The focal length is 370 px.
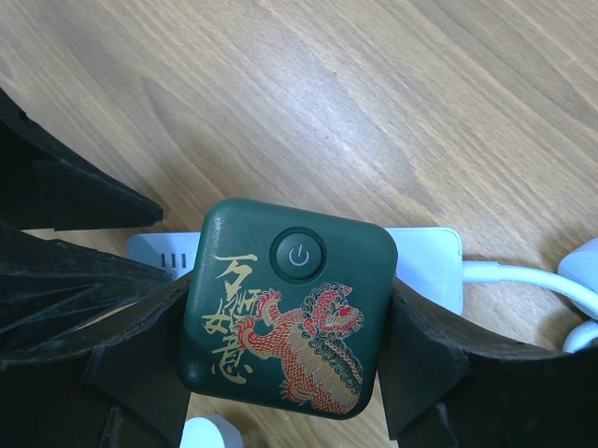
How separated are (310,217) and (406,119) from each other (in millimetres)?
115

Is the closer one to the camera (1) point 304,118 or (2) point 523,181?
(2) point 523,181

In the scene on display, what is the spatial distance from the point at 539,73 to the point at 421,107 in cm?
5.7

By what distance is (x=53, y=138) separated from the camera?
172 millimetres

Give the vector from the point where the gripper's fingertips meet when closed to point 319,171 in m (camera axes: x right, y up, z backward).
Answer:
(0.015, 0.050, -0.056)

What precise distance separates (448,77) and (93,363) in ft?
0.639

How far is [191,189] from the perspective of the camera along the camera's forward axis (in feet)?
0.734

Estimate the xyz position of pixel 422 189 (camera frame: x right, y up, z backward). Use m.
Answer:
(0.064, 0.019, -0.192)

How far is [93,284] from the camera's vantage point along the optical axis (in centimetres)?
15.7

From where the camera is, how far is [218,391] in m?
0.101

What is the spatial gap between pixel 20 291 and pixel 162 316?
0.251 feet

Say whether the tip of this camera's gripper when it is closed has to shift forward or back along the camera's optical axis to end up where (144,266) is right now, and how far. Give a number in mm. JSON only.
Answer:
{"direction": "forward", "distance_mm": 29}

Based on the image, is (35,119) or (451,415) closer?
(451,415)

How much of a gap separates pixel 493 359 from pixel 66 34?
303 millimetres

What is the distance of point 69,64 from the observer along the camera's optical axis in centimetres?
24.3

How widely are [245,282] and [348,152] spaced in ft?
0.396

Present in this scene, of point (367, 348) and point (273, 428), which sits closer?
point (367, 348)

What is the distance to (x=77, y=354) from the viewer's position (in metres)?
0.065

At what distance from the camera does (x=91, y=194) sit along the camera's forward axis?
0.617ft

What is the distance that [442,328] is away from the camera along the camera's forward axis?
0.085 meters

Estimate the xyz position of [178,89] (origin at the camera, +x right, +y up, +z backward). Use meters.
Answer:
(-0.074, 0.084, -0.224)

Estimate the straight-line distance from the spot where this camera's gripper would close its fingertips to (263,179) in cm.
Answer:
8.0

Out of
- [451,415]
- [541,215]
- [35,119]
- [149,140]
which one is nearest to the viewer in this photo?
[451,415]

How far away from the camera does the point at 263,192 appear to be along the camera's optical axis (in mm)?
213

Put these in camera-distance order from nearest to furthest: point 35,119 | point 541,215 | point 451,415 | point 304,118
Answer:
point 451,415
point 541,215
point 304,118
point 35,119

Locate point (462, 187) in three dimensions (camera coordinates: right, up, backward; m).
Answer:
(0.082, 0.020, -0.187)

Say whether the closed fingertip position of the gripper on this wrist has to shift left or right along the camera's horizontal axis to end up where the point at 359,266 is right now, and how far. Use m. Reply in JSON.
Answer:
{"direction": "right", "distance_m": 0.022}
